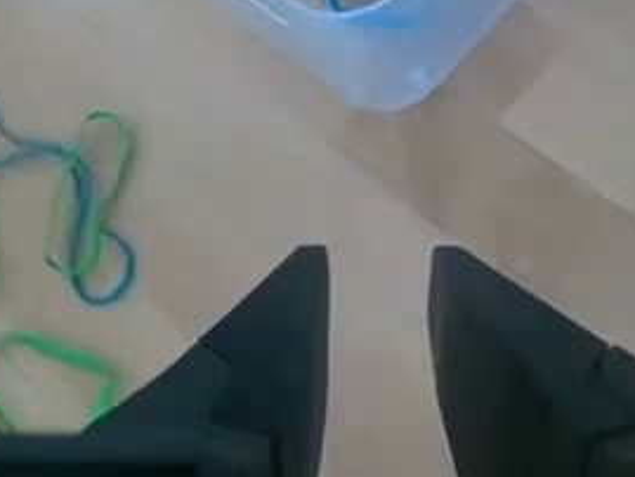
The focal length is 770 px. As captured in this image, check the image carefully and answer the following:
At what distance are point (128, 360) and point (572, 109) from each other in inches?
7.68

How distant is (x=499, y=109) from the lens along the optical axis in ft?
0.975

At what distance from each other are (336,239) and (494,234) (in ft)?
0.193

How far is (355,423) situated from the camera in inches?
10.67

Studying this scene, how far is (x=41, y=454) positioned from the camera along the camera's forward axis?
37mm

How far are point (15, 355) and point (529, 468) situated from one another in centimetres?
27.9

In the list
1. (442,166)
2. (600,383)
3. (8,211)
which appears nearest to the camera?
(600,383)

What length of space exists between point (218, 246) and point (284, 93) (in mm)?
72

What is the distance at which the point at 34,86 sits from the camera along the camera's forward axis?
0.361 metres

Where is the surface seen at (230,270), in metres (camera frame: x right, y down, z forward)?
(-0.034, 0.012, 0.303)

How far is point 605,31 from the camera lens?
0.297m

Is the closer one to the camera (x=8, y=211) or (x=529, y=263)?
(x=529, y=263)

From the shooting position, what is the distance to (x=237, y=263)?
11.92 inches

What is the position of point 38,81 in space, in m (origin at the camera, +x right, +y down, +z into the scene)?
(-0.134, -0.076, 0.362)

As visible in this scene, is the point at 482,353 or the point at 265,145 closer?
the point at 482,353

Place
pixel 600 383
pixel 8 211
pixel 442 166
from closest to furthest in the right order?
pixel 600 383
pixel 442 166
pixel 8 211

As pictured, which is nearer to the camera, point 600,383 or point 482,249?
point 600,383

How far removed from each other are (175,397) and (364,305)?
22.1 cm

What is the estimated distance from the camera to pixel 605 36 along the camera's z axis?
0.970 ft

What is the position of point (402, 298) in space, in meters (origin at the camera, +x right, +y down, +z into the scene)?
(0.031, 0.021, 0.282)

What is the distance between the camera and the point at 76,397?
30.1 centimetres

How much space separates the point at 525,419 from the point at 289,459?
0.92 inches

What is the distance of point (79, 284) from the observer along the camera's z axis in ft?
1.041
